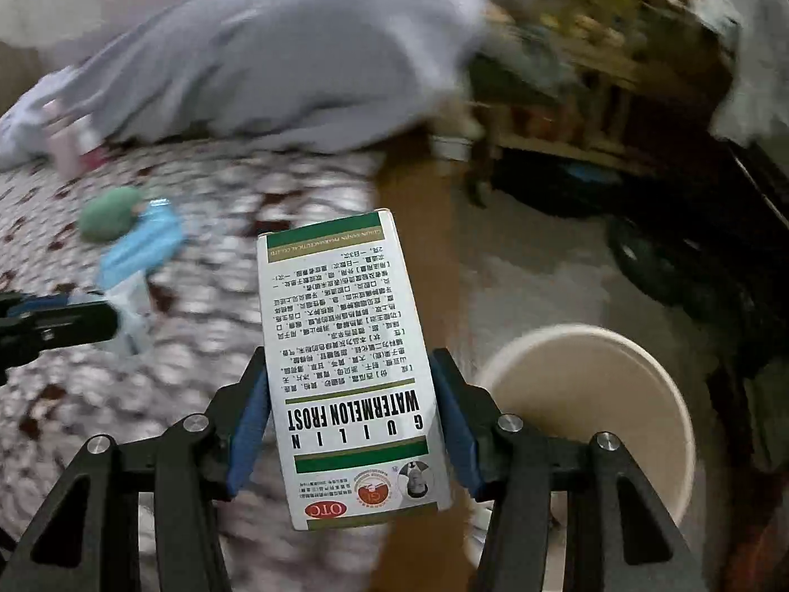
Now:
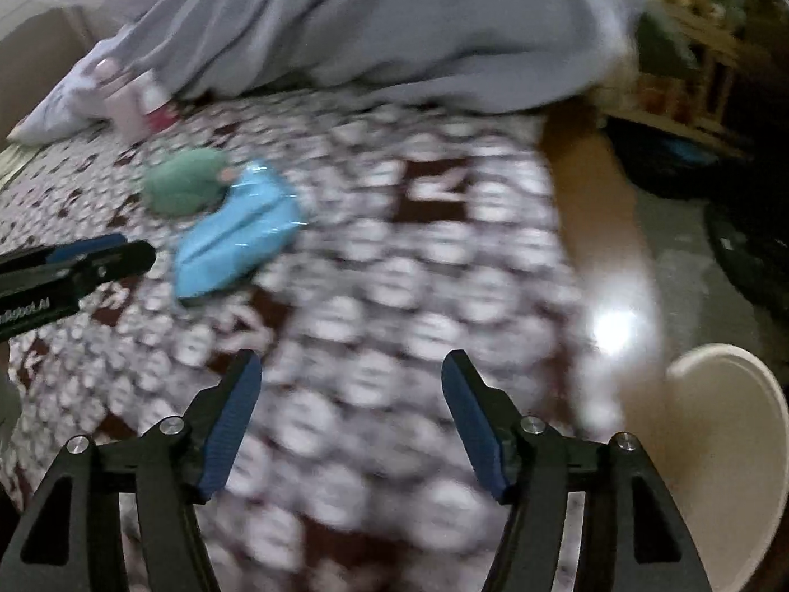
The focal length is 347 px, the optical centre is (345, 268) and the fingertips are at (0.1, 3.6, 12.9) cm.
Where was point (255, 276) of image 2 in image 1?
[151, 276]
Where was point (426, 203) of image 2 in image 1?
[269, 222]
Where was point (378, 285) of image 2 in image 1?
[229, 277]
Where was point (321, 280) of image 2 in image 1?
[194, 278]
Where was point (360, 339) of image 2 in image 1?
[214, 311]
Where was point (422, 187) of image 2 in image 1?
[270, 212]
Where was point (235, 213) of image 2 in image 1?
[142, 234]
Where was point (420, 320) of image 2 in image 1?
[251, 300]
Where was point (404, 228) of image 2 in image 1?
[251, 240]
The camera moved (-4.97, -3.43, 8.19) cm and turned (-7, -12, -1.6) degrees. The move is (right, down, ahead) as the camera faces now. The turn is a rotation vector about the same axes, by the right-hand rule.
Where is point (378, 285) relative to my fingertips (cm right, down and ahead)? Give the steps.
In image 1: (229, 277)
Lens distortion: too large to triangulate
Depth ≈ 17.8 cm
Right of the camera = (x − centre x) × depth ÷ focal length = (378 − 345) × 17.8 ÷ 347 = 1.7 cm
Down from the camera = (y − centre y) × depth ÷ focal length = (285 − 268) × 17.8 ÷ 347 = 0.9 cm
Offset = (right, down, depth) − fingertips = (1.7, 0.9, 17.8) − (0.1, 3.6, 12.9) = (1.6, -2.7, 4.9) cm
If I closed now, would that point be between the fingertips? no
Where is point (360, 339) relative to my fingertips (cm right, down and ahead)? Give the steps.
In image 1: (214, 311)
Lens distortion: small
Without the rotation = (214, 311) rotated by (7, 12, 1.6) degrees = (292, 265)
Parallax in y = 265 − 339 = -74 px
Pixels from centre = 265 − 268 = -3 px
Depth = (focal length × move down − pixels from centre × move ahead) ÷ parallax = (347 × (-3.43) − (-3) × 8.19) ÷ (-74) = (-1190.21 − (-24.57)) ÷ (-74) = -1165.64 ÷ (-74) = 15.8 cm
Right of the camera = (x − centre x) × depth ÷ focal length = (360 − 345) × 15.8 ÷ 347 = 0.7 cm
Down from the camera = (y − centre y) × depth ÷ focal length = (339 − 268) × 15.8 ÷ 347 = 3.2 cm
Offset = (right, down, depth) − fingertips = (0.7, 3.2, 15.8) − (0.1, 3.6, 12.9) = (0.6, -0.4, 2.9) cm
If I closed now, would that point be between the fingertips? no
